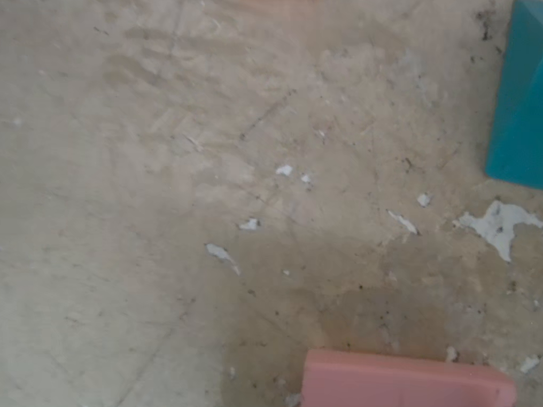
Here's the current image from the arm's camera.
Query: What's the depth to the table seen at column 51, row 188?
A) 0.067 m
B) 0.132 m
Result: B
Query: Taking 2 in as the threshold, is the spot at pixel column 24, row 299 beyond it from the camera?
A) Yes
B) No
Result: A
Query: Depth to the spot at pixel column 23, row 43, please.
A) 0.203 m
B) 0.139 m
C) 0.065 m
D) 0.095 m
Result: B
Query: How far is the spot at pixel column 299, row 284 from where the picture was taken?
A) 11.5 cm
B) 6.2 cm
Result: A
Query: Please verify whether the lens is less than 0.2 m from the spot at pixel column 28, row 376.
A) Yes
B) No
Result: A
